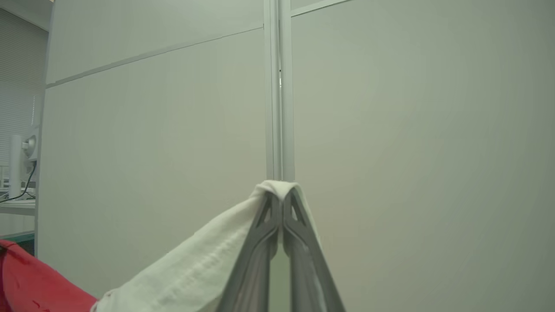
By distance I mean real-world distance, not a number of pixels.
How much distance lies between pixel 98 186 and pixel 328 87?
0.86 m

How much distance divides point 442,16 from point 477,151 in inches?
11.31

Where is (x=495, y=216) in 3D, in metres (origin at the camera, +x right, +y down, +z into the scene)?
(0.401, 0.081, 0.370)

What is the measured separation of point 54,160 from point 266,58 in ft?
3.32

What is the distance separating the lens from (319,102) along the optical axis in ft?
1.68

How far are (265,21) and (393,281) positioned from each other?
0.70m

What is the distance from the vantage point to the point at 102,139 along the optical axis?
0.79m

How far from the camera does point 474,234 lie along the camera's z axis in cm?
38.1

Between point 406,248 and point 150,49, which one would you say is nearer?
point 406,248

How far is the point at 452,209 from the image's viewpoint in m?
0.40

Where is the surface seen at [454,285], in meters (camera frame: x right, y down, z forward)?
(0.337, 0.213, 0.385)

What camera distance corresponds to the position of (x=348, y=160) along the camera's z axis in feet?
1.57

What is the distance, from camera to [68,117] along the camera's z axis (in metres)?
0.88

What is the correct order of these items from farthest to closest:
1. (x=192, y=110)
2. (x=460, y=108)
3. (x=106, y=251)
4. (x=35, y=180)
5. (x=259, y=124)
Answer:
(x=35, y=180)
(x=106, y=251)
(x=192, y=110)
(x=259, y=124)
(x=460, y=108)

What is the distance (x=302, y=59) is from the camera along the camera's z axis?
535mm

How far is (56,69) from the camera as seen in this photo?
0.88m

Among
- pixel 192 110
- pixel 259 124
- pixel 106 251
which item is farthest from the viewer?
pixel 106 251

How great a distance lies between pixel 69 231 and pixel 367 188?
3.586 ft

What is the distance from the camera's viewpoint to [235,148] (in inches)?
23.29

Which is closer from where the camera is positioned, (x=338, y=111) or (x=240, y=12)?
(x=338, y=111)

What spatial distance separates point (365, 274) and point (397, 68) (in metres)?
0.45

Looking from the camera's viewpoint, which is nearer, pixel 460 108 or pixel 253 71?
pixel 460 108

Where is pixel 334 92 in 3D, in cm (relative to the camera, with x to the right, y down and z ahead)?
(13.9, -18.8, 49.9)
